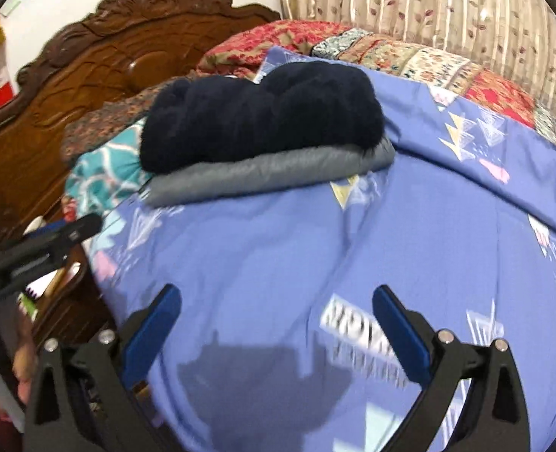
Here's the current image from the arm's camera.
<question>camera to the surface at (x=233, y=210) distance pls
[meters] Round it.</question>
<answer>0.37 metres.</answer>
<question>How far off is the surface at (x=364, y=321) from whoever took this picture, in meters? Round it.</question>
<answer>0.23 metres.</answer>
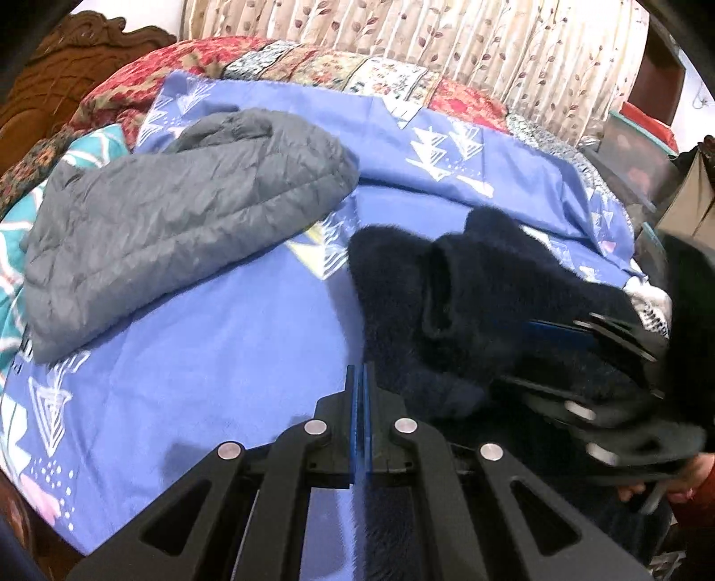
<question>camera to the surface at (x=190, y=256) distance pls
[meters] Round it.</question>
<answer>0.24 metres.</answer>
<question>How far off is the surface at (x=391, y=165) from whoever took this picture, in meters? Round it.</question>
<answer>0.44 metres.</answer>
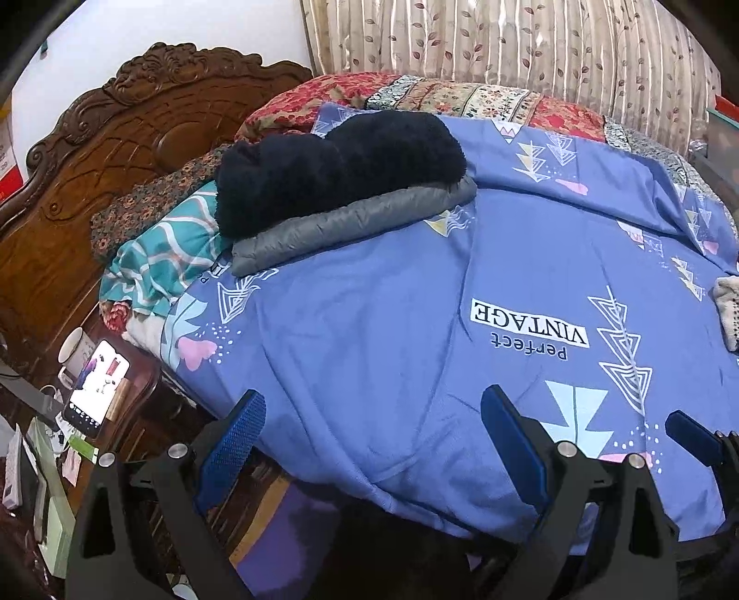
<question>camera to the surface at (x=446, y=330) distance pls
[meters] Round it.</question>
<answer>0.33 metres.</answer>
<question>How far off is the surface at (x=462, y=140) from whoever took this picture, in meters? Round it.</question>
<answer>0.58 metres.</answer>
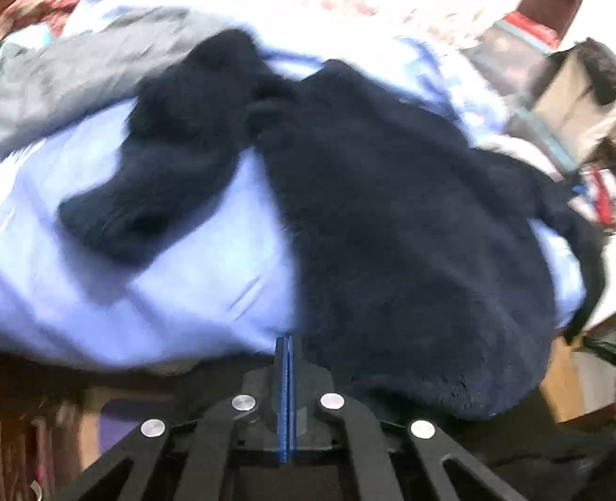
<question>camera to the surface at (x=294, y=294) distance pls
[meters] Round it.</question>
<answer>0.22 metres.</answer>
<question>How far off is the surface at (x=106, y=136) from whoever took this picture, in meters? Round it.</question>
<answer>0.26 metres.</answer>
